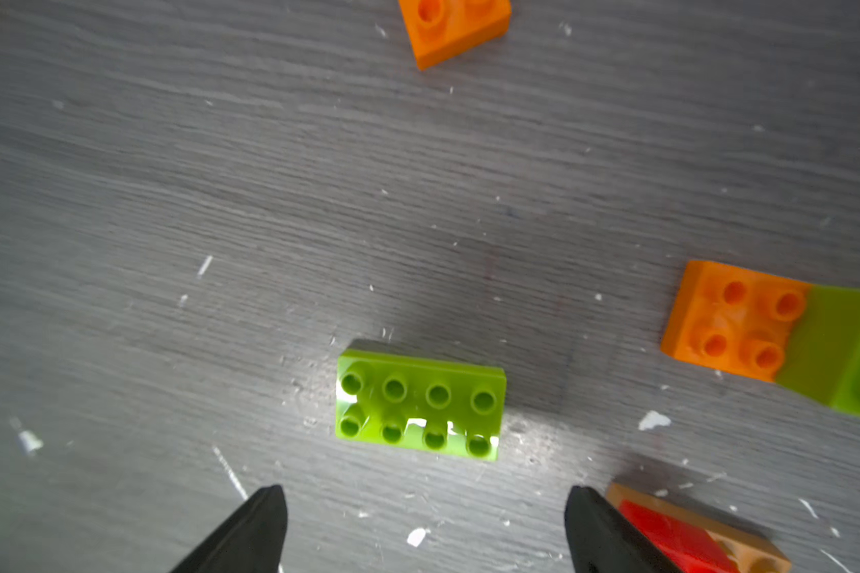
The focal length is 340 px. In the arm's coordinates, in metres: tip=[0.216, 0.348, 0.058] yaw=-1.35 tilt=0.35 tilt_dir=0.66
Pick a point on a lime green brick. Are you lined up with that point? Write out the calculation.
Lime green brick: pixel (421, 404)
Going straight down, the gripper lands at: (450, 448)
Offset right in the picture ≈ -0.011 m
Offset up in the picture ≈ 0.016 m
Picture right, in the arm's axes = (cos(yaw), sin(yaw)) = (cos(-1.35), sin(-1.35)) = (0.219, -0.976)
Picture up, in the arm's axes = (-sin(yaw), cos(yaw)) = (0.976, 0.219)
Move = offset right × picture right + offset up × picture up = -0.011 × (0.219, -0.976) + 0.016 × (0.976, 0.219) = (0.013, 0.014) m
New position = tip + move = (0.216, 0.348) + (0.013, 0.014) = (0.229, 0.362) m
Distance to move = √(0.013² + 0.014²) = 0.019 m
Lined up (within 0.02 m)? 0.019 < 0.02, so yes
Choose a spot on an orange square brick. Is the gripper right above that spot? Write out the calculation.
Orange square brick: pixel (736, 312)
Going straight down, the gripper lands at: (450, 448)
Offset right in the picture ≈ 0.089 m
Offset up in the picture ≈ 0.047 m
Picture right, in the arm's axes = (cos(yaw), sin(yaw)) = (cos(-1.35), sin(-1.35)) = (0.219, -0.976)
Picture up, in the arm's axes = (-sin(yaw), cos(yaw)) = (0.976, 0.219)
Move = offset right × picture right + offset up × picture up = 0.089 × (0.219, -0.976) + 0.047 × (0.976, 0.219) = (0.065, -0.077) m
New position = tip + move = (0.216, 0.348) + (0.065, -0.077) = (0.281, 0.271) m
Distance to move = √(0.065² + (-0.077)²) = 0.101 m
Lined up (within 0.02 m)? 0.101 ≥ 0.02, so no
